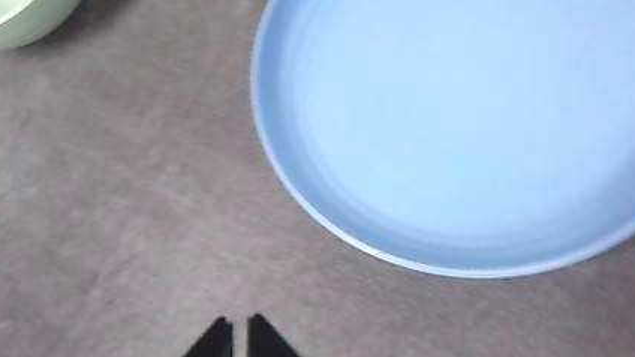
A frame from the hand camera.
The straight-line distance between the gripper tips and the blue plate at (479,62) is twenty-five centimetres.
